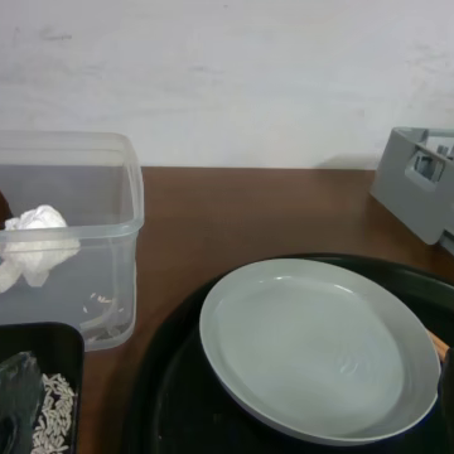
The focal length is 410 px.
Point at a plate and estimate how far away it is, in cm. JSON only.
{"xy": [317, 344], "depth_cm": 34.2}
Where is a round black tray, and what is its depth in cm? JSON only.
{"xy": [186, 418], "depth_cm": 27.0}
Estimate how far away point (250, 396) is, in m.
0.284
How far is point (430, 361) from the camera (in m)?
0.320
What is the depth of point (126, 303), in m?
0.293
